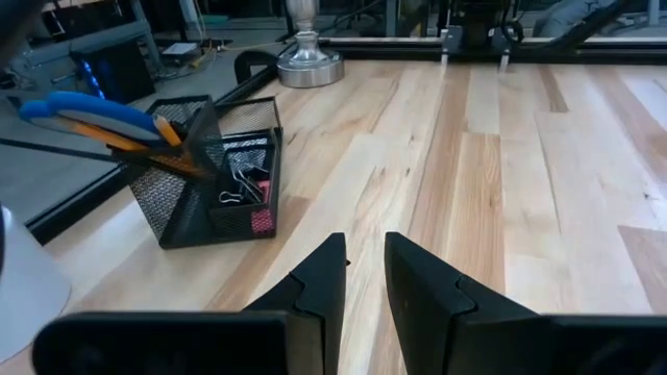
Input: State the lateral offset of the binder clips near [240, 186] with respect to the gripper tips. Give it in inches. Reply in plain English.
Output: In the left-right direction, the binder clips near [240, 186] is displaced from the claw by 4.2 in left.
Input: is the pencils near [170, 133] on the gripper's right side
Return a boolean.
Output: false
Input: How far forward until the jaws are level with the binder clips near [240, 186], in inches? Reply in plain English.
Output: Along the gripper's pointing direction, the binder clips near [240, 186] lies ahead of the fingertips by 8.8 in.
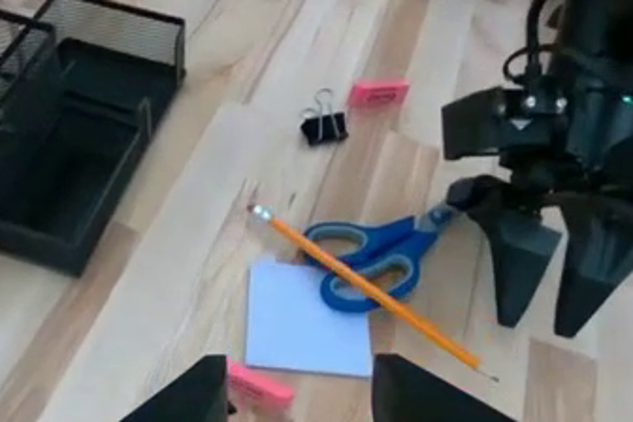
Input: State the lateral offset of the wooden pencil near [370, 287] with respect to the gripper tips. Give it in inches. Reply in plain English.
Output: In the left-right direction, the wooden pencil near [370, 287] is displaced from the claw by 2.6 in right.
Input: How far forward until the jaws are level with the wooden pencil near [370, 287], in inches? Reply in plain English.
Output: Along the gripper's pointing direction, the wooden pencil near [370, 287] lies ahead of the fingertips by 10.6 in.
